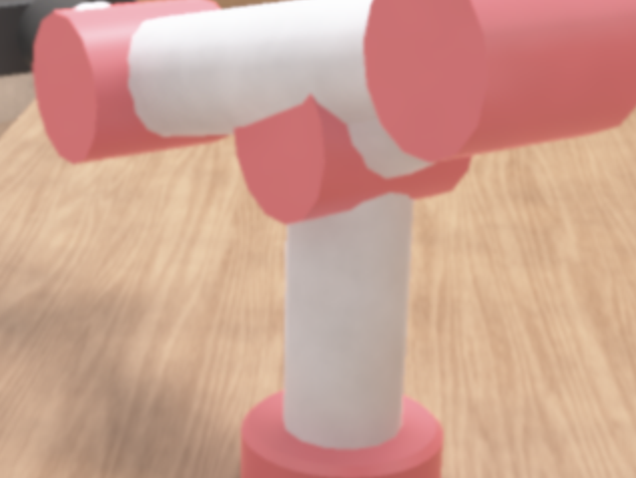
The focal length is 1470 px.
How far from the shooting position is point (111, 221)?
3.697ft

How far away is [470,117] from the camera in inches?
21.48

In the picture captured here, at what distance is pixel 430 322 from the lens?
953 mm

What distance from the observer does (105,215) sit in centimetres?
114.0

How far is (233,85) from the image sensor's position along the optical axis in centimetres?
66.6

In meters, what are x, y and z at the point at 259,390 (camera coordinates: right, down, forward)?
(-0.034, 0.088, 0.848)

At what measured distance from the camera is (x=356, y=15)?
0.613m

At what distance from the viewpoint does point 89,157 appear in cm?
73.7

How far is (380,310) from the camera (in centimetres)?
68.7

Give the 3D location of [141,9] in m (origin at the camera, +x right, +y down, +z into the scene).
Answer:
(-0.090, -0.117, 0.750)

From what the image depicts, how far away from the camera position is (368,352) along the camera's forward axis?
692mm
